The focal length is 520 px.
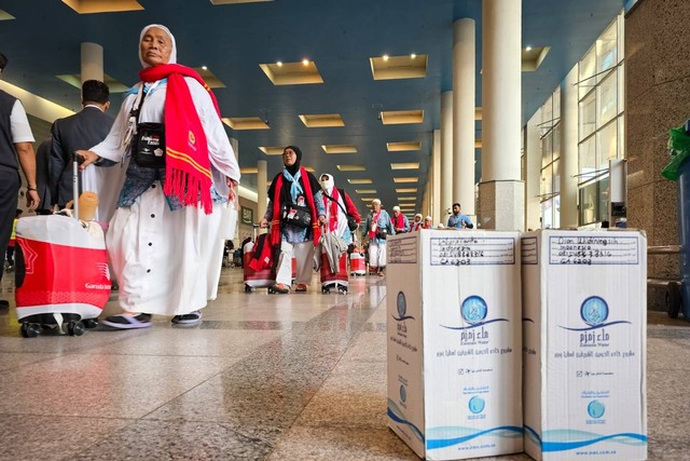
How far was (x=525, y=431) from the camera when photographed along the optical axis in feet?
4.60

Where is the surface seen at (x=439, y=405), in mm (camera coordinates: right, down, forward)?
(244, 453, 1335)

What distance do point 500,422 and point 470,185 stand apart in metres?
13.4

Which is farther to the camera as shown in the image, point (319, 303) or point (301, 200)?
point (301, 200)

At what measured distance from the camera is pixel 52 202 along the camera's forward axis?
505 cm

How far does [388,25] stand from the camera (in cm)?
1420

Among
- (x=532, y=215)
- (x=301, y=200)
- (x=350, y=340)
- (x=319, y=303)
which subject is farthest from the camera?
(x=532, y=215)

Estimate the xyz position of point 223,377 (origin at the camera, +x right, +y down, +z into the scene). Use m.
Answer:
(-0.53, 0.65, 2.27)

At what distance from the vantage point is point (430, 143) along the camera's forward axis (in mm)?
27750

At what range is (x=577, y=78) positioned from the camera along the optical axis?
62.4ft

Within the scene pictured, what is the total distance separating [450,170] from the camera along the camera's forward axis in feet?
65.5

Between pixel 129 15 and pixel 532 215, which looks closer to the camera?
pixel 129 15

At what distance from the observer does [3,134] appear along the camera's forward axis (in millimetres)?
4531

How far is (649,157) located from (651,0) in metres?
1.84

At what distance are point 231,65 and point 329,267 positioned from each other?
1162 centimetres

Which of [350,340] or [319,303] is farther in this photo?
[319,303]

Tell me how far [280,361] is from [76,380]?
36.4 inches

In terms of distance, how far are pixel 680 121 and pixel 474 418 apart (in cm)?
569

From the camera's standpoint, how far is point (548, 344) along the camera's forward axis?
131 centimetres

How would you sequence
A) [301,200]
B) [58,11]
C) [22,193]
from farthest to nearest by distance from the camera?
1. [22,193]
2. [58,11]
3. [301,200]

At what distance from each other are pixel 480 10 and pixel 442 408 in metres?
13.8

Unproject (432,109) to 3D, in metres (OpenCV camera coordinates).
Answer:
(3.73, -5.13, 21.89)

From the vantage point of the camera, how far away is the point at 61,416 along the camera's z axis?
5.67ft
